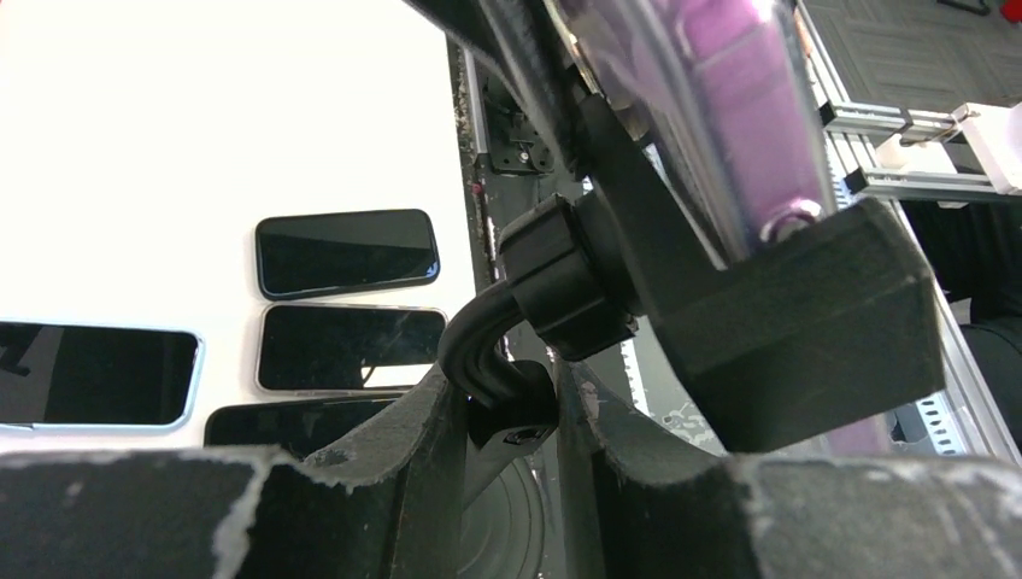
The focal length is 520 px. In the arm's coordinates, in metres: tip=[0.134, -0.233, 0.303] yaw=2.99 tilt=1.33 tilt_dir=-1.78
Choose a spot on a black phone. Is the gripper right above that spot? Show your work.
Black phone: pixel (87, 374)
Where the gripper would land: (512, 356)
Gap right in the image ~ -0.244 m
Gap up in the image ~ 0.057 m, ignoring height (the point only appears below the landing spot because of the viewpoint)
Image right, in the arm's axes = (cos(yaw), sin(yaw)) = (cos(2.99), sin(2.99)) = (-0.989, 0.151)
Image up, in the arm's axes = (-sin(yaw), cos(yaw)) = (-0.151, -0.989)
Move = gap right * image right + gap up * image up = -0.244 * (-0.989, 0.151) + 0.057 * (-0.151, -0.989) = (0.233, -0.093) m
Goal = tip + move = (0.134, -0.233) + (0.233, -0.093) = (0.367, -0.326) m
Length of the move = sqrt(0.233**2 + (-0.093)**2) = 0.251 m
Lined up (within 0.02 m)? 0.251 >= 0.02, so no
